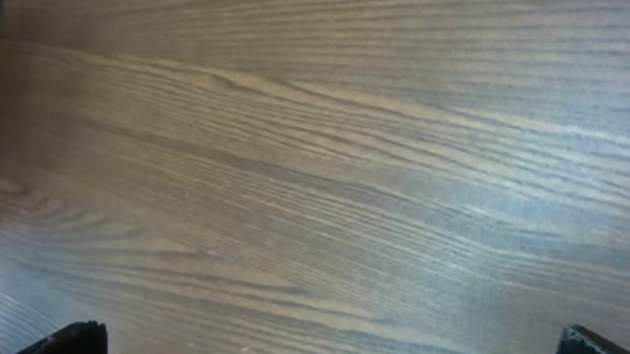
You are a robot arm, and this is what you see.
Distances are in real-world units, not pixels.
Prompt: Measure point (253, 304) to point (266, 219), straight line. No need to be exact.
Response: 7 centimetres

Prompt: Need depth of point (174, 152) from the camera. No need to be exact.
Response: 46 centimetres

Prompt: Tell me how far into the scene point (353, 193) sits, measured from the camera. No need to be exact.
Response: 38 centimetres

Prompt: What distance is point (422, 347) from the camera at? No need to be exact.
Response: 34 centimetres

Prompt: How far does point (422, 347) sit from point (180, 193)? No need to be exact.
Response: 25 centimetres

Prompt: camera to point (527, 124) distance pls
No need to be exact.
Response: 33 centimetres

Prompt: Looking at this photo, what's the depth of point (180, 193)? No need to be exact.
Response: 45 centimetres

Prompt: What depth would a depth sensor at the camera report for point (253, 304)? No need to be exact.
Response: 40 centimetres

